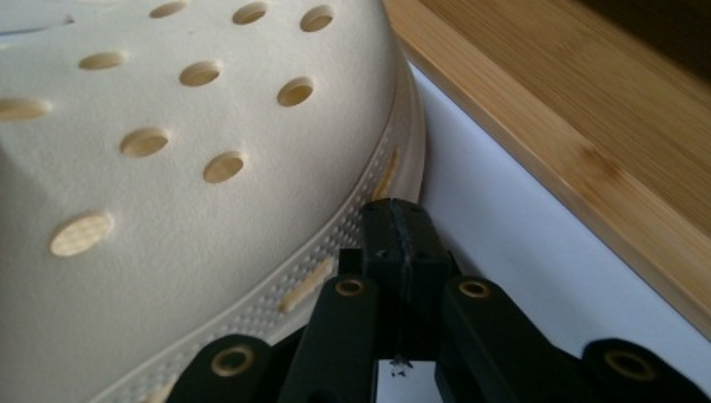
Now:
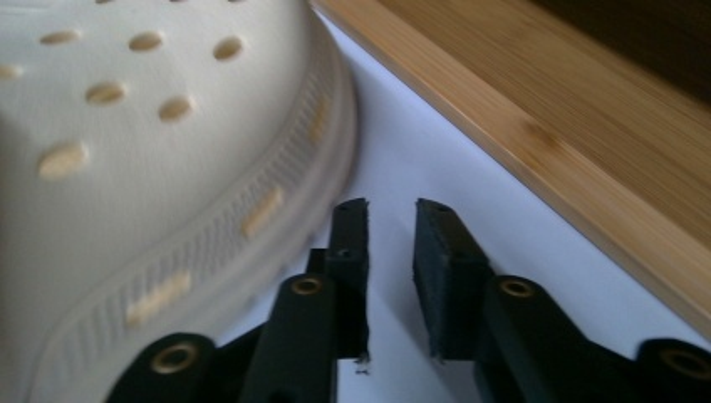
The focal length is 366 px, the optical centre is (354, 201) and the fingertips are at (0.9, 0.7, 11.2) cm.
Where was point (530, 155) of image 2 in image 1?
[587, 185]
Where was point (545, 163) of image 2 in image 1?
[604, 196]
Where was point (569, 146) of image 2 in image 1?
[630, 177]
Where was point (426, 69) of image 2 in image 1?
[473, 82]
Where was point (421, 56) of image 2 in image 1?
[468, 66]
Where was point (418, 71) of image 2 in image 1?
[464, 83]
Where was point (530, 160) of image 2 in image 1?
[587, 191]
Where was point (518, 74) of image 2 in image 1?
[575, 92]
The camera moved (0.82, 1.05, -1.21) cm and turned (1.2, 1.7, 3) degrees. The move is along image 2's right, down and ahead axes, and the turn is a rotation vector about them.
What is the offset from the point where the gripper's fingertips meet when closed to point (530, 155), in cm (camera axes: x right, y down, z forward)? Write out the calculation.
Match in image 1: (587, 185)
Lens distortion: small
With the camera's turn undone = (587, 185) rotated by (-1.2, -1.7, -3) degrees = (571, 181)
Parallax in x = 571 − 530 = 41 px
Pixels from centre = 571 − 354 = 217 px
Depth = (focal length × move right − pixels from centre × move ahead) / parallax = (366 × 0.82 − 217 × (-1.21)) / 41 = (300.12 − (-262.57)) / 41 = 562.69 / 41 = 13.7 cm
Right of the camera = (x − centre x) × depth / focal length = (530 − 354) × 13.7 / 366 = 6.6 cm
Down from the camera = (y − centre y) × depth / focal length = (155 − 201) × 13.7 / 366 = -1.7 cm
From the fingertips = (right, down, depth) − fingertips = (6.6, -1.7, 13.7) − (0.9, 0.7, 11.2) = (5.7, -2.4, 2.5) cm
Would closing now pinch that exact spot? no
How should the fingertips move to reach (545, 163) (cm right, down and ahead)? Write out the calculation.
Match in image 1: (604, 196)
Lens distortion: small
With the camera's turn undone = (604, 196) rotated by (-1.2, -1.7, -3) degrees = (588, 191)
Parallax in x = 588 − 545 = 43 px
Pixels from centre = 588 − 354 = 234 px
Depth = (focal length × move right − pixels from centre × move ahead) / parallax = (366 × 0.82 − 234 × (-1.21)) / 43 = (300.12 − (-283.14)) / 43 = 583.26 / 43 = 13.6 cm
Right of the camera = (x − centre x) × depth / focal length = (545 − 354) × 13.6 / 366 = 7.1 cm
Down from the camera = (y − centre y) × depth / focal length = (163 − 201) × 13.6 / 366 = -1.4 cm
From the fingertips = (right, down, depth) − fingertips = (7.1, -1.4, 13.6) − (0.9, 0.7, 11.2) = (6.2, -2.1, 2.4) cm
Would closing now pinch that exact spot? no
